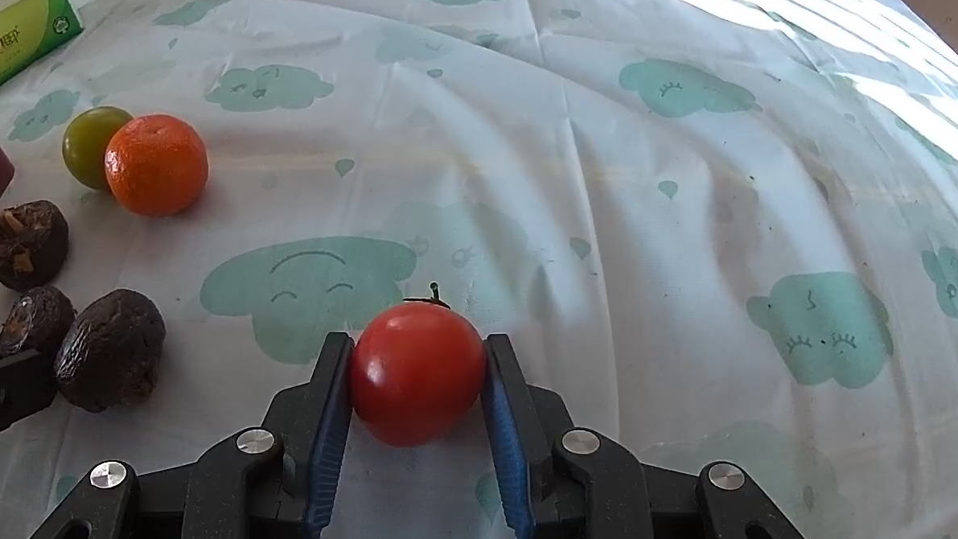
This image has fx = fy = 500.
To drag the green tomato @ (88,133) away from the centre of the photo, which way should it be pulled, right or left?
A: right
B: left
B
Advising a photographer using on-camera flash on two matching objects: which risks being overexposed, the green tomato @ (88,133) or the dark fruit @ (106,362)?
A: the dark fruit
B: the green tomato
A
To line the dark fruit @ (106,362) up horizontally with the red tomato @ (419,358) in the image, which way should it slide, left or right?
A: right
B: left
A
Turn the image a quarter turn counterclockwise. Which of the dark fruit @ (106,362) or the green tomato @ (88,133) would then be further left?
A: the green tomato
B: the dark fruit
A
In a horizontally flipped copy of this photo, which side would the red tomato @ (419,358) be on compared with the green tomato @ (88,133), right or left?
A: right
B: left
B
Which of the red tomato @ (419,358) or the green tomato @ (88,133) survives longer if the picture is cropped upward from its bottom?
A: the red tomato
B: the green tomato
B
